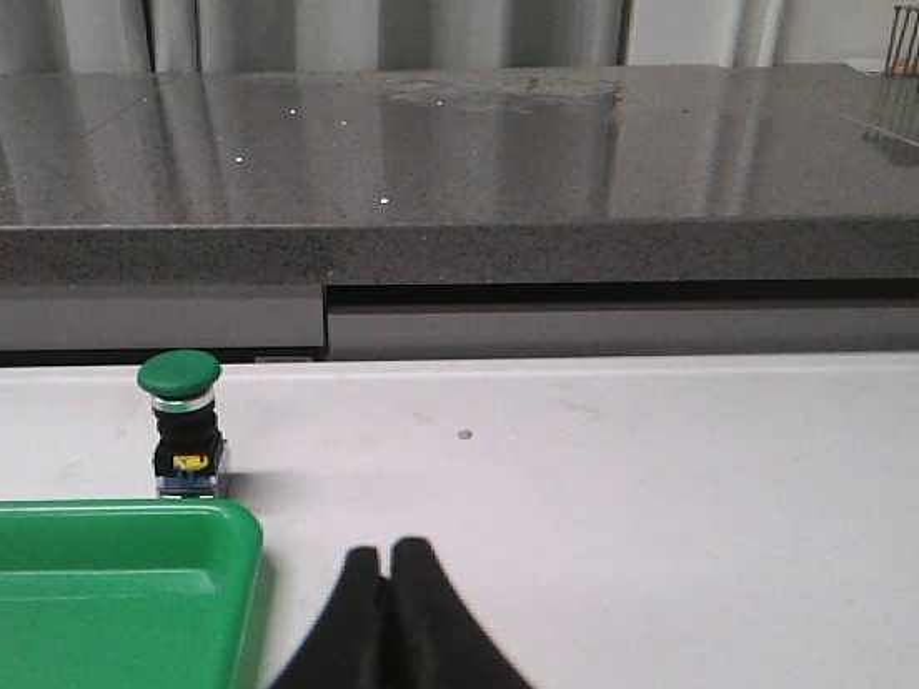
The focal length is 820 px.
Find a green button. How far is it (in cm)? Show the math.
Location: (180, 373)
Endpoints: (139, 374), (218, 374)
Apparent span = 218 - 139 = 79 px
Actual span ~ 3.7 cm
Depth = focal length * actual span / apparent span = 820 * 3.7 / 79 = 38.4 cm
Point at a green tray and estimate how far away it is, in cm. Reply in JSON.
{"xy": [47, 644], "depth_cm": 33.9}
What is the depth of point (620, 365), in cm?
54.9
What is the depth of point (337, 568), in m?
0.378
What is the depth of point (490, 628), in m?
0.345
